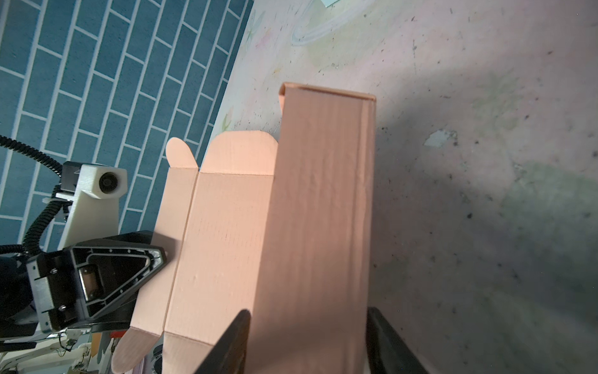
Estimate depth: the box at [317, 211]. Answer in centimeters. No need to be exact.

about 8 cm

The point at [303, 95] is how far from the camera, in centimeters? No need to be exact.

about 10 cm

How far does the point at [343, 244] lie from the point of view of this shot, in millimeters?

about 80 mm

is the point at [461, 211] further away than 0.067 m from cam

yes

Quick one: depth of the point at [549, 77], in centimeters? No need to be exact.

about 10 cm

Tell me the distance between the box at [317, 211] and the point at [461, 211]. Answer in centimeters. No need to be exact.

about 9 cm

